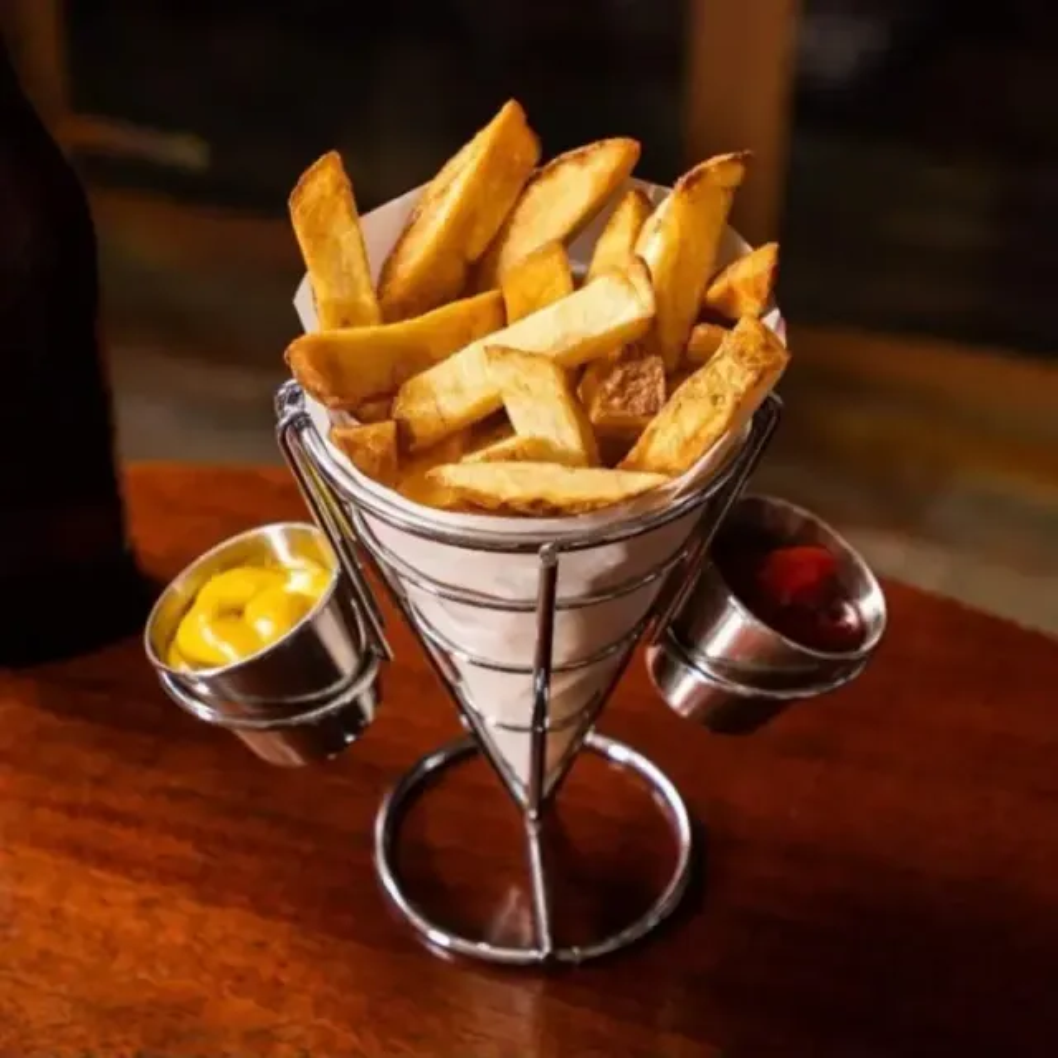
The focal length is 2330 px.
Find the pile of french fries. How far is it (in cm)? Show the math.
Pixel: (534, 329)
Opposite edges: (291, 344), (762, 324)
Size in pixels = √((762 - 291)² + (344 - 324)²) = 471 px
Physical size ≈ 11.9 cm
Depth = focal length × physical size / size in pixels = 2330 × 11.9 / 471 = 58.9 cm
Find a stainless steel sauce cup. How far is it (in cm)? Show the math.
Pixel: (285, 671)
Opposite edges: (204, 554), (341, 749)
Size in pixels = √((341 - 204)² + (749 - 554)²) = 238 px
Physical size ≈ 6.7 cm
Depth = focal length × physical size / size in pixels = 2330 × 6.7 / 238 = 65.6 cm
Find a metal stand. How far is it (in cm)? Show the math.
Pixel: (445, 655)
Opposite edges: (291, 382), (609, 953)
Size in pixels = √((609 - 291)² + (953 - 382)²) = 654 px
Physical size ≈ 17.4 cm
Depth = focal length × physical size / size in pixels = 2330 × 17.4 / 654 = 62.0 cm
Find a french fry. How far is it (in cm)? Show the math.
Pixel: (536, 333)
Opposite edges: (397, 419), (648, 286)
Size in pixels = √((648 - 397)² + (419 - 286)²) = 284 px
Physical size ≈ 7.0 cm
Depth = focal length × physical size / size in pixels = 2330 × 7.0 / 284 = 57.4 cm
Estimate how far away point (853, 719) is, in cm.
73.6
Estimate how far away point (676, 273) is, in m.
0.596
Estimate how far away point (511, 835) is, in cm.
70.2
